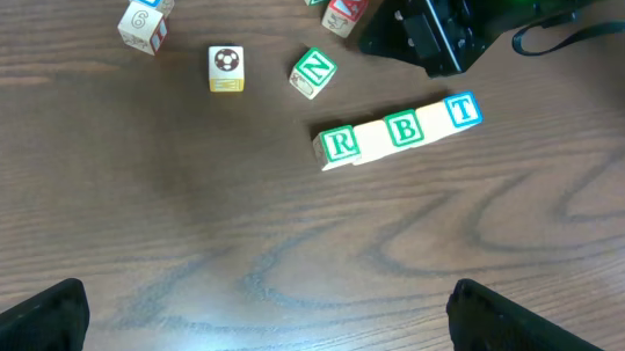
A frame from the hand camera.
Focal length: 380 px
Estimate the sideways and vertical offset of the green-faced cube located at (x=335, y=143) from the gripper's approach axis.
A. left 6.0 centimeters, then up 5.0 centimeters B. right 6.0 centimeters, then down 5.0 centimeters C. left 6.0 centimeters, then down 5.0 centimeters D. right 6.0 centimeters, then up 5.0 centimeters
B

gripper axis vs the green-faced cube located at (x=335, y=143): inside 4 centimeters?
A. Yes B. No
B

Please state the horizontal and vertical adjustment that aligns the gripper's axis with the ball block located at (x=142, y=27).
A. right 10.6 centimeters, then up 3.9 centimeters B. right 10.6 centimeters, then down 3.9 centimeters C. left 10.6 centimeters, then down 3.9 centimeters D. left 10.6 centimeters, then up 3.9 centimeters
D

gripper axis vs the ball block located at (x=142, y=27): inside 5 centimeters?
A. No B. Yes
A

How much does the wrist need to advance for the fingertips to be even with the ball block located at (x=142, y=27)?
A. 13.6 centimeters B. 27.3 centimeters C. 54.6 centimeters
B

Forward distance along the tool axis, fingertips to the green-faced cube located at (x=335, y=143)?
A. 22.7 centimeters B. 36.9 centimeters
A

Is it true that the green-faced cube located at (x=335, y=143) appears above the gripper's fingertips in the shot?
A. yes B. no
A

